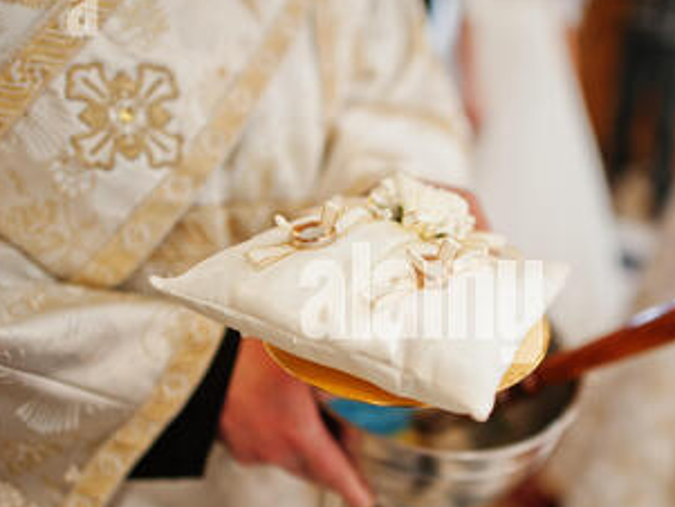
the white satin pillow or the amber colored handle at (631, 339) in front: white satin pillow
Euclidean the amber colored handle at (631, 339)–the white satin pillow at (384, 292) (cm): 19.2
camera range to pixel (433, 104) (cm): 60.2
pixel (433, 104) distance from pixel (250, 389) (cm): 29.3
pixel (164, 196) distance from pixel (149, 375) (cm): 11.9
